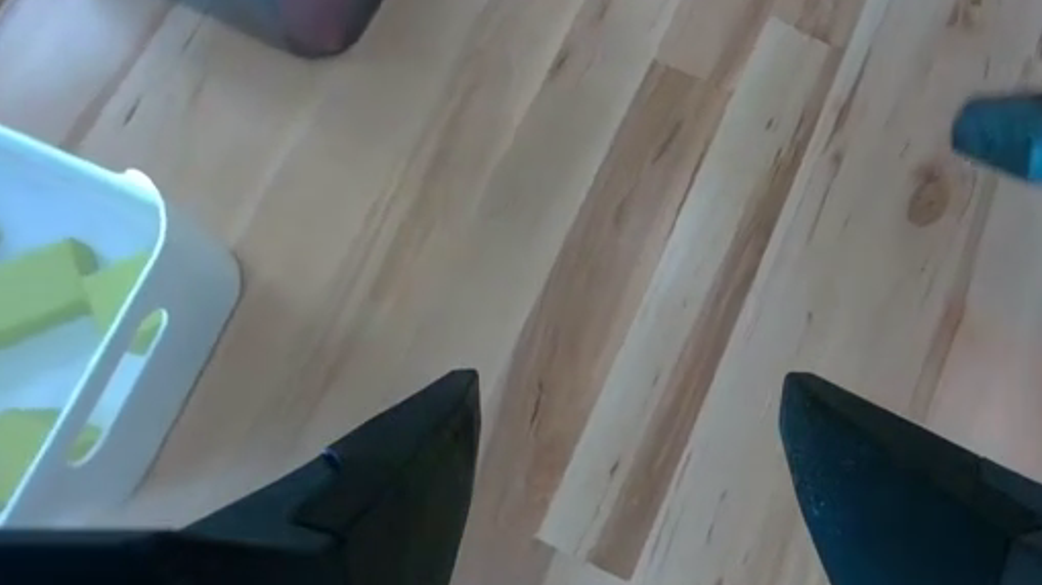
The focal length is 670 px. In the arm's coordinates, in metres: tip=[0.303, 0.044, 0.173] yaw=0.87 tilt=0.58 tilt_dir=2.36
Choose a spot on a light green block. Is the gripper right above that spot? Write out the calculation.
Light green block: pixel (1, 459)
Where the gripper would land: (584, 432)
Error right in the image ≈ -0.229 m
Error up in the image ≈ -0.011 m
Image right, in the arm's axes = (cos(yaw), sin(yaw)) = (cos(0.87), sin(0.87)) = (0.645, 0.764)
Image up, in the arm's axes = (-sin(yaw), cos(yaw)) = (-0.764, 0.645)
Move = error right · image right + error up · image up = -0.229 · (0.645, 0.764) + (-0.011) · (-0.764, 0.645) = (-0.139, -0.182) m
Goal = tip + move = (0.303, 0.044) + (-0.139, -0.182) = (0.164, -0.138) m
Distance to move = √((-0.139)² + (-0.182)²) = 0.229 m
Lined up (within 0.02 m)? 0.229 ≥ 0.02, so no
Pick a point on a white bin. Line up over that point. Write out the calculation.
White bin: pixel (11, 181)
Where the gripper would land: (584, 432)
Error right in the image ≈ -0.257 m
Error up in the image ≈ 0.109 m
Image right, in the arm's axes = (cos(yaw), sin(yaw)) = (cos(0.87), sin(0.87)) = (0.645, 0.764)
Image up, in the arm's axes = (-sin(yaw), cos(yaw)) = (-0.764, 0.645)
Move = error right · image right + error up · image up = -0.257 · (0.645, 0.764) + 0.109 · (-0.764, 0.645) = (-0.249, -0.126) m
Goal = tip + move = (0.303, 0.044) + (-0.249, -0.126) = (0.054, -0.082) m
Distance to move = √((-0.249)² + (-0.126)²) = 0.279 m
Lined up to begin with (within 0.02 m)? 0.279 ≥ 0.02, so no
